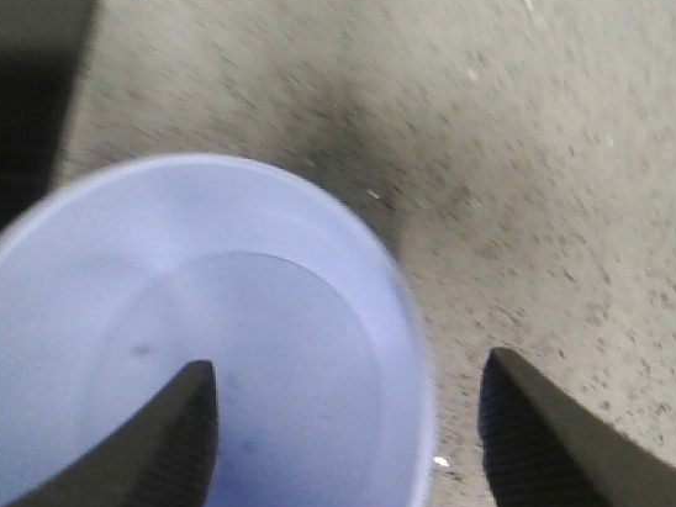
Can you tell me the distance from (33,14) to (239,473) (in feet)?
0.781

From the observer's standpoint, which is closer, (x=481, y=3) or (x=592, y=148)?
(x=592, y=148)

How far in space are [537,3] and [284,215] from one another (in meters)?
0.156

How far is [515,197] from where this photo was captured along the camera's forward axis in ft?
0.780

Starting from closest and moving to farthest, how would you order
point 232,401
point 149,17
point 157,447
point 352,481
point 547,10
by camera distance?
point 157,447 → point 352,481 → point 232,401 → point 547,10 → point 149,17

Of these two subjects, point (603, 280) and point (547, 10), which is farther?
point (547, 10)

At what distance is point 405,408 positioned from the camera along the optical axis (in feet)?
0.595

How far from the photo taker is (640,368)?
21.6 cm

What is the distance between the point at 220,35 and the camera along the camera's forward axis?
0.920 feet

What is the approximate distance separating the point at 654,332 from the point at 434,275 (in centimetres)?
8.1

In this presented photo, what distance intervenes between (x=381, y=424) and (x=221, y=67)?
173 mm

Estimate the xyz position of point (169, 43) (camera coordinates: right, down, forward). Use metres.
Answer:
(-0.079, -0.098, 0.283)

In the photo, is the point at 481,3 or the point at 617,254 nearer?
the point at 617,254

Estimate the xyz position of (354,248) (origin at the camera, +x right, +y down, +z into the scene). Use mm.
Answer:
(5, -1, 175)

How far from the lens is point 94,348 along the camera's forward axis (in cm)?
22.6

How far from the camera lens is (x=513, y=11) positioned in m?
0.258

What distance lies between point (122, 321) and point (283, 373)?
63mm

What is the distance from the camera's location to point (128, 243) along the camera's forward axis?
0.203 m

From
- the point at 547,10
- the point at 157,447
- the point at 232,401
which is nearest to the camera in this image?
the point at 157,447

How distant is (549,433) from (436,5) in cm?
22.6

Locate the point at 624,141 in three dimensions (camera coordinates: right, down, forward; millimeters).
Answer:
(113, -44, 236)

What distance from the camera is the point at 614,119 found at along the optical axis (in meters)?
0.238

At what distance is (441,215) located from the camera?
0.791ft
